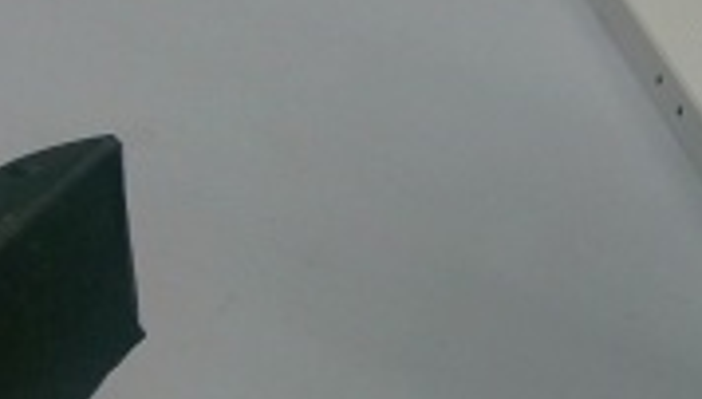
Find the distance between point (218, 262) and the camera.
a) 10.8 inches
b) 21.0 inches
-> a
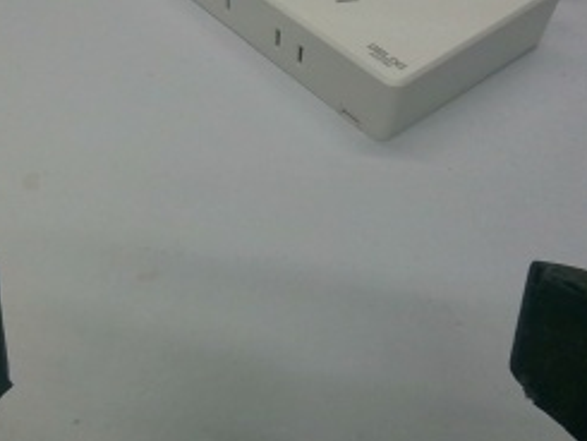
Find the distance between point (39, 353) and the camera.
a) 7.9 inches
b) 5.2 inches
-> b
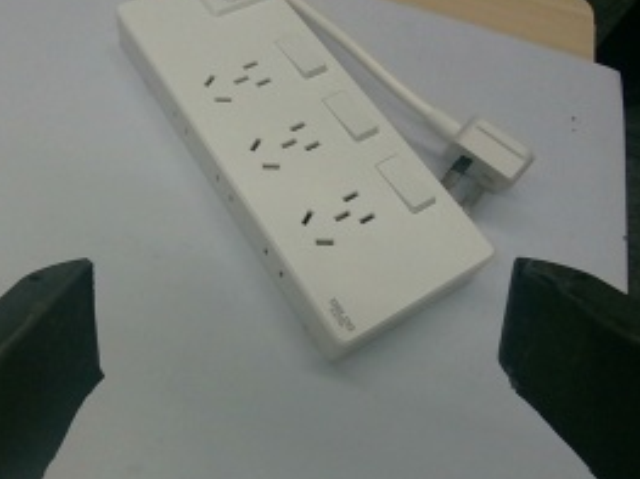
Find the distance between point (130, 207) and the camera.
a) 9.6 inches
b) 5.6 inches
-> a
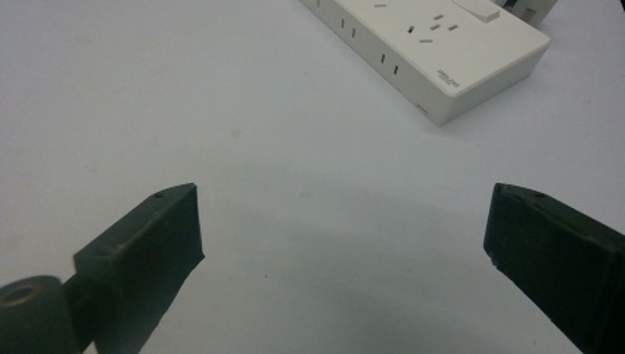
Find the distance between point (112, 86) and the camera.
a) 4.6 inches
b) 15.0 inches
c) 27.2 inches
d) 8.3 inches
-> d
